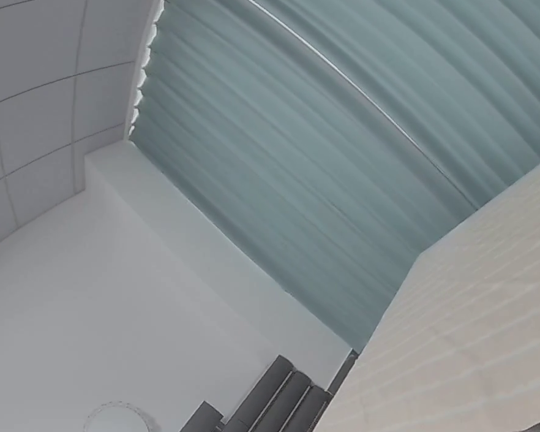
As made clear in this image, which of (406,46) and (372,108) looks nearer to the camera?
(406,46)

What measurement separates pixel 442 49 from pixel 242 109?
1292mm

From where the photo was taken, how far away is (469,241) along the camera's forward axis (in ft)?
3.070

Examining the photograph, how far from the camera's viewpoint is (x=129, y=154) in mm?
3074

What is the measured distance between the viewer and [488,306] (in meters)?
0.499

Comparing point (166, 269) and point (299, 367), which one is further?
point (166, 269)

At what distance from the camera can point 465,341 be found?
47.3 centimetres

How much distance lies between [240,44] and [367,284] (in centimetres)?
180.1

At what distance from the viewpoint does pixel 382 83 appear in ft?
5.203

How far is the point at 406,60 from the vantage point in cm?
146.3

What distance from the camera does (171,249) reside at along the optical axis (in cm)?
263.6

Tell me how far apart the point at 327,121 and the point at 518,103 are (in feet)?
3.369

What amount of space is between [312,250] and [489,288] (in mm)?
1820

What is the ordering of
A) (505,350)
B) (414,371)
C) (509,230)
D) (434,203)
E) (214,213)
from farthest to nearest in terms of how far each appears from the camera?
(214,213), (434,203), (509,230), (414,371), (505,350)

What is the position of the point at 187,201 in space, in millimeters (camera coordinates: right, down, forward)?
(-724, -135, 2962)

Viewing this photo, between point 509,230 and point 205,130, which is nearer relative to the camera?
point 509,230

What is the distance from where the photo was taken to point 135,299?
2.505 meters

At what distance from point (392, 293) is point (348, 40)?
5.282 feet

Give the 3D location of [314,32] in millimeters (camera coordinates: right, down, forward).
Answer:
(172, -1000, 1713)

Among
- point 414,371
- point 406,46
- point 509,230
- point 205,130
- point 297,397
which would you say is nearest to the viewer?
point 414,371

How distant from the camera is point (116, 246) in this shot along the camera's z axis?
106.18 inches

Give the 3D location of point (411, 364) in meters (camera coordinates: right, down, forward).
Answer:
(0.298, 0.322, 0.596)

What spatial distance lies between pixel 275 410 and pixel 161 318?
1124 mm
